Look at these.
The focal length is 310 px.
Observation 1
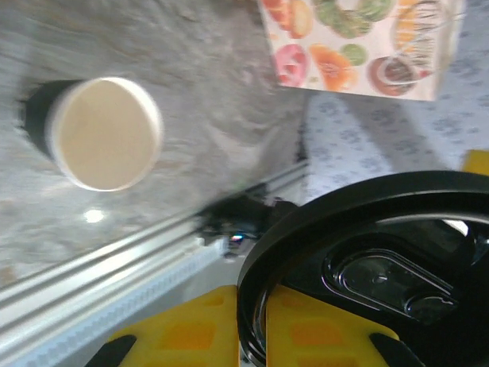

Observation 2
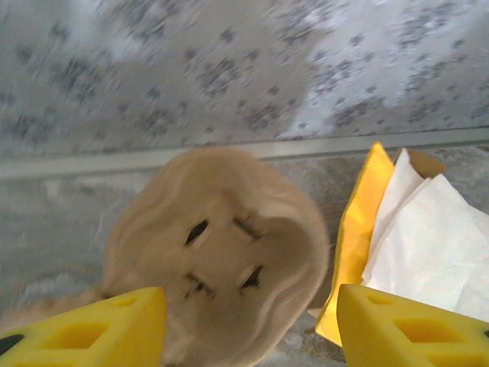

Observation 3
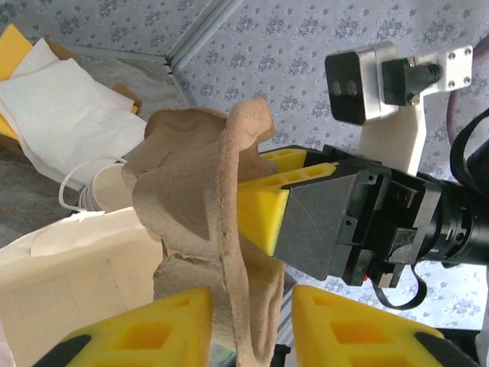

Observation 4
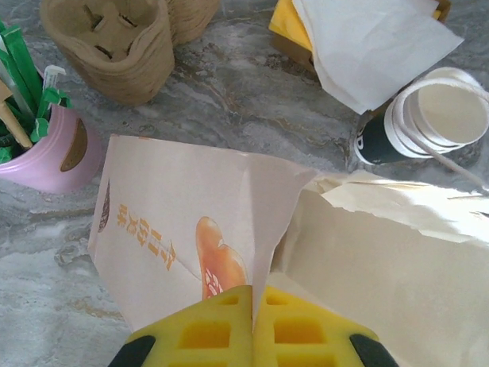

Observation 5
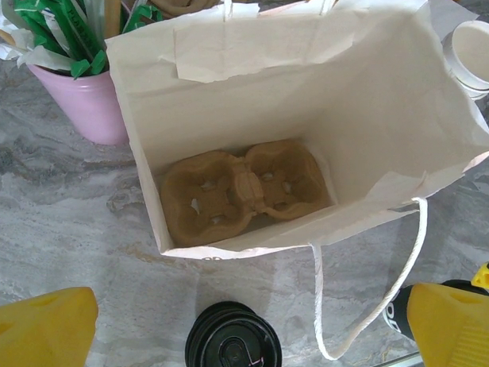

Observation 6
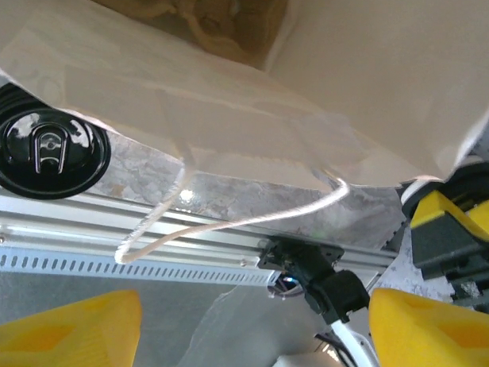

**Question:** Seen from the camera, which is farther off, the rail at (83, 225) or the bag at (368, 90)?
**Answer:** The rail.

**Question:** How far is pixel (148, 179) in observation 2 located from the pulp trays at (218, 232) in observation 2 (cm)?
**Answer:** Around 17.2 centimeters, point to point.

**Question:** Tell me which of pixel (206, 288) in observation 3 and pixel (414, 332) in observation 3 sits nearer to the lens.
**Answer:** It looks like pixel (414, 332) in observation 3 is nearer.

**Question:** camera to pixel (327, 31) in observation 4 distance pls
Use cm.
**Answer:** Estimated at 43.3 centimeters.

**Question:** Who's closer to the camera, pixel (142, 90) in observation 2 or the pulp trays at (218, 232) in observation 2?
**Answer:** That would be the pulp trays at (218, 232) in observation 2.

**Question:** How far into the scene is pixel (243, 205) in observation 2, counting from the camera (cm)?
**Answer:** I'd estimate 18.4 centimeters.

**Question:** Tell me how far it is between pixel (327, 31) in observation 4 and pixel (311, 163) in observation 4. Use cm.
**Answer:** The distance is about 18.5 centimeters.

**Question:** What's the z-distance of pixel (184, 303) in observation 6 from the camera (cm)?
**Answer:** Around 55.2 centimeters.

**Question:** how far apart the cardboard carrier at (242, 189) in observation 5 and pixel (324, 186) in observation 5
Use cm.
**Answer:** Around 10.5 centimeters, point to point.

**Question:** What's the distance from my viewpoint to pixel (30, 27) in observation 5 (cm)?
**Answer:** Close to 24.9 centimeters.

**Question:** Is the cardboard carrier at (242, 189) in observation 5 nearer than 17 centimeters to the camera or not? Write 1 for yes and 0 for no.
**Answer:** 0

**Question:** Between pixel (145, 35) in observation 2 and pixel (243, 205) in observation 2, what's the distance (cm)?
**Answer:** Straight line: 14.5 centimeters.

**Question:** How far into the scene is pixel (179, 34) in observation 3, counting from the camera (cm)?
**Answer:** That's 84.1 centimeters.

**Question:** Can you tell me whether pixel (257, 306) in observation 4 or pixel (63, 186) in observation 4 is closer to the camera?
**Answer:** Pixel (257, 306) in observation 4 is nearer the lens.

